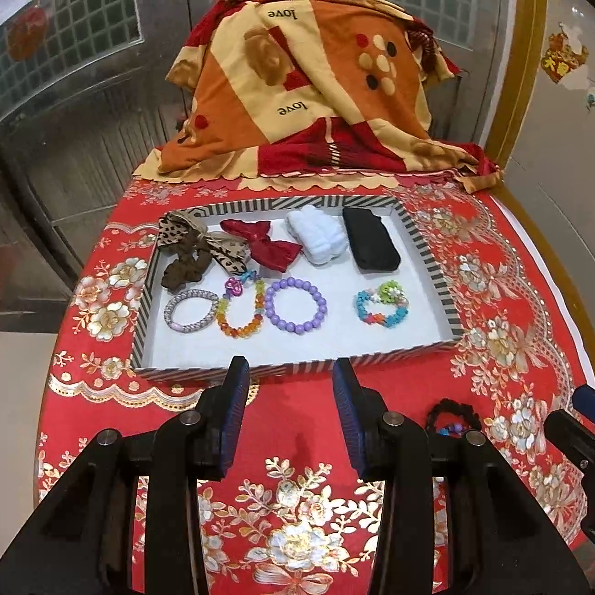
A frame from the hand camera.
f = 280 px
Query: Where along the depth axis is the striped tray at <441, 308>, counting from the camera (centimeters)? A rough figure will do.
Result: About 28 cm from the camera.
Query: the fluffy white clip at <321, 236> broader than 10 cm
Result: nope
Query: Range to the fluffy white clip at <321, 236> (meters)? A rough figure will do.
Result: Its depth is about 0.32 m.
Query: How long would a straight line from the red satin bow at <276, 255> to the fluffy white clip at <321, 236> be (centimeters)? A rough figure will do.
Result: Looks like 6 cm.
